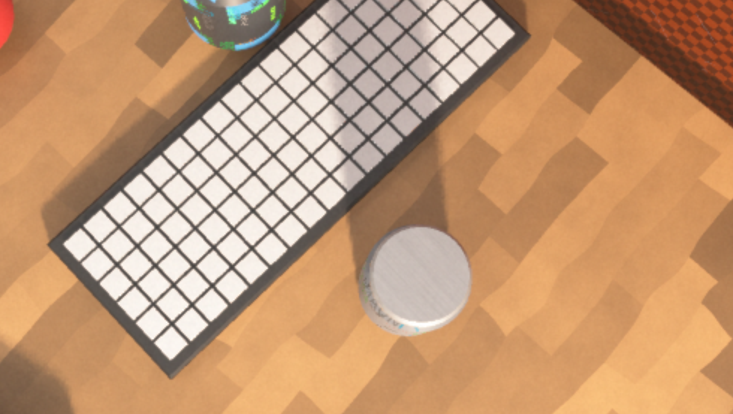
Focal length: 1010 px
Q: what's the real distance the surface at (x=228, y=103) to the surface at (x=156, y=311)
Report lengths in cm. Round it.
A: 16 cm
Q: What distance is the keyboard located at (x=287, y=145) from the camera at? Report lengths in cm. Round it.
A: 71 cm
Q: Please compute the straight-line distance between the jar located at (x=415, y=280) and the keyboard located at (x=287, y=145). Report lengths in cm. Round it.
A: 16 cm
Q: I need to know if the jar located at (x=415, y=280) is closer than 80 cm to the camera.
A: yep
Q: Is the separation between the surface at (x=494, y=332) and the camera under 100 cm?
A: yep
